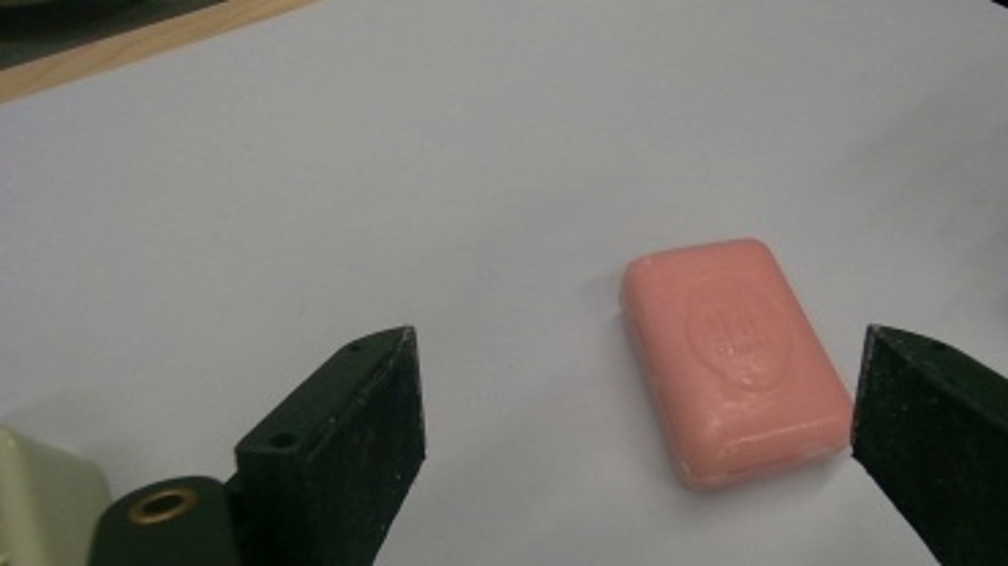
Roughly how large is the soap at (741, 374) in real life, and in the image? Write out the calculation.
Physical span ≈ 7.7 cm
Endpoints: (696, 245), (776, 471)
Span in the image = √((776 − 696)² + (471 − 245)²) = 240 px
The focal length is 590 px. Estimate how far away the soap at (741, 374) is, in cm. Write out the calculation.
Depth = focal length × physical span / span in the image = 590 × 7.7 / 240 = 18.9 cm
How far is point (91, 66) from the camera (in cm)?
29.4
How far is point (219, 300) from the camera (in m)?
0.216
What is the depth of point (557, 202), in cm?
24.9
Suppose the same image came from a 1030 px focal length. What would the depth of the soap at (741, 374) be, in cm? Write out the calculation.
Depth = focal length × physical span / span in the image = 1030 × 7.7 / 240 = 33.0 cm
